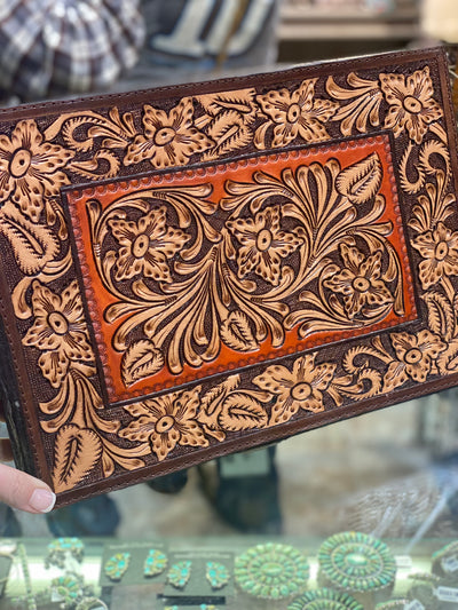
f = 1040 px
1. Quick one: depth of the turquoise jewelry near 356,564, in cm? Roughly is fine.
around 88 cm
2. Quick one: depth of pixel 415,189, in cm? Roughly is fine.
around 82 cm
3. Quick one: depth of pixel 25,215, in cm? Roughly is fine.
around 71 cm
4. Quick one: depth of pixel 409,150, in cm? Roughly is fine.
around 81 cm
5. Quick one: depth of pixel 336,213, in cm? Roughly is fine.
around 80 cm
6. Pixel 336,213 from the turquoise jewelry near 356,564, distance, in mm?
around 306 mm
